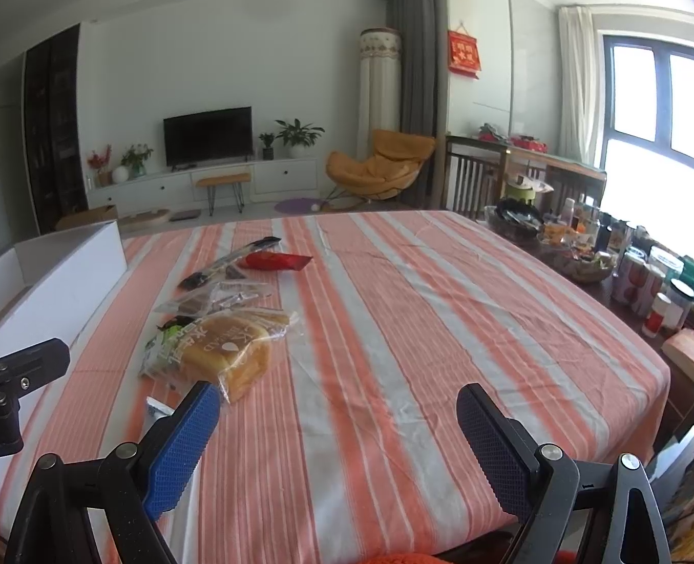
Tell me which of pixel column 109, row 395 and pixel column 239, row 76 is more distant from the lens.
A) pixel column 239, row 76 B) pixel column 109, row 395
A
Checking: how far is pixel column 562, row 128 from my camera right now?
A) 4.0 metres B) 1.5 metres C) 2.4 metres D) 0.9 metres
C
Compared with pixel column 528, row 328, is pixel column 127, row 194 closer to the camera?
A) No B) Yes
A
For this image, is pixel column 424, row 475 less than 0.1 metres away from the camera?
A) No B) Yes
A
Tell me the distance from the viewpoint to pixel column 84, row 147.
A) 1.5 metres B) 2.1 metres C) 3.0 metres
B
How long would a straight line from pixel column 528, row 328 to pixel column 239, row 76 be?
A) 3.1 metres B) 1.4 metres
A
